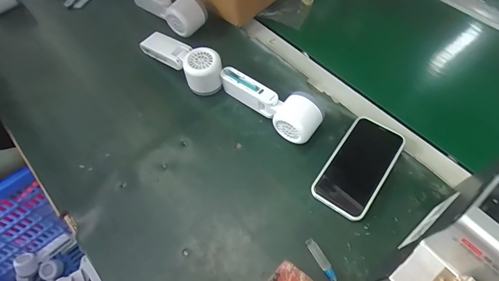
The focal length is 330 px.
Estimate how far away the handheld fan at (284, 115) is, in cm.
47.6
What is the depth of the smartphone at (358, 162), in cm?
44.4
